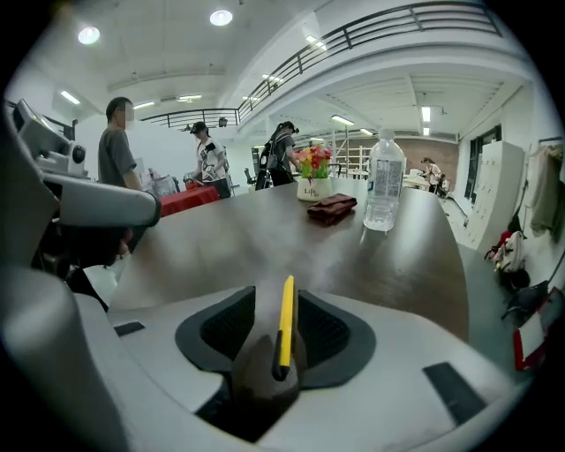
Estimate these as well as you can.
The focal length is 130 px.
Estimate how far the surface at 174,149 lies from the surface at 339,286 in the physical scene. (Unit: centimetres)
435.4 centimetres.
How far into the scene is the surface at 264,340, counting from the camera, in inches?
3.9 inches.
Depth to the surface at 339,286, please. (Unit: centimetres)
14.3 centimetres.
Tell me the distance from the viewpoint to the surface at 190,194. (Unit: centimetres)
115.0 centimetres.
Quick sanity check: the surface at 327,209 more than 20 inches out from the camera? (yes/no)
No.
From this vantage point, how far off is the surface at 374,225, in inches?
9.3 inches.
